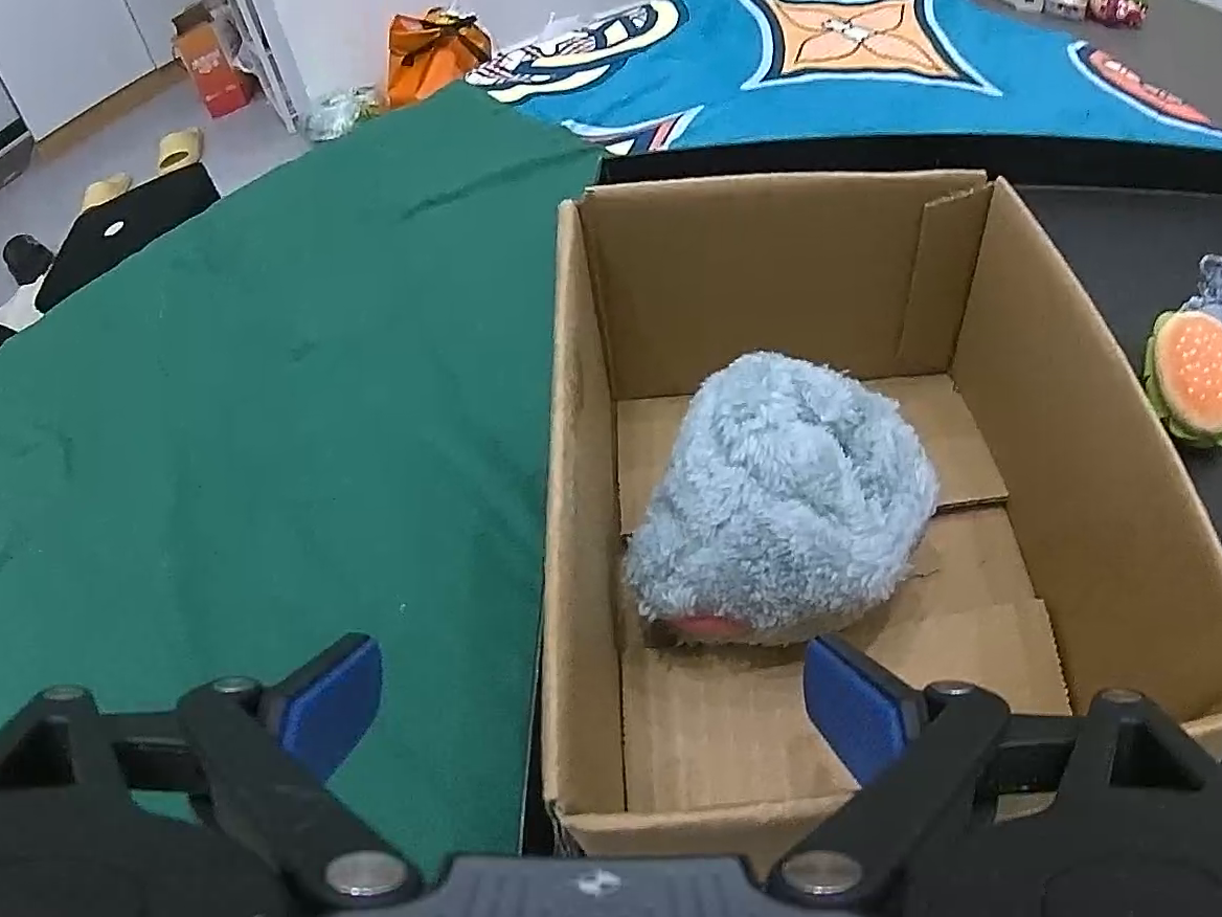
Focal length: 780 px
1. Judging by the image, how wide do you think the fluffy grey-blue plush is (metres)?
0.075 m
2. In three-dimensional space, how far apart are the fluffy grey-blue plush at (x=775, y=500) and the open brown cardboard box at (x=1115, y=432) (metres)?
0.100 m
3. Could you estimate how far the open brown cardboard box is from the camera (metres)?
0.180 m
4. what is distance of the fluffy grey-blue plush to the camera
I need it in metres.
0.206 m
